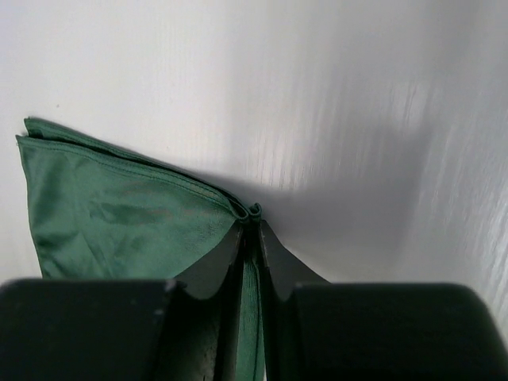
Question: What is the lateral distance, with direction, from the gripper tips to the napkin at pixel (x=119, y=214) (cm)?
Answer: Approximately 8.6 cm left.

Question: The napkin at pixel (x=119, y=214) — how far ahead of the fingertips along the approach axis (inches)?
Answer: 1.4 in forward.

